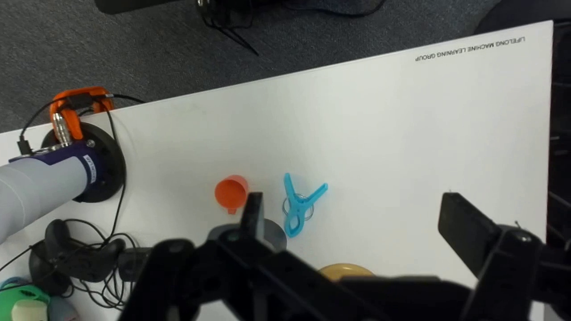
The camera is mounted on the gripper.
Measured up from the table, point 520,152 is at 0.0 cm.
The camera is 55.6 cm above the table.
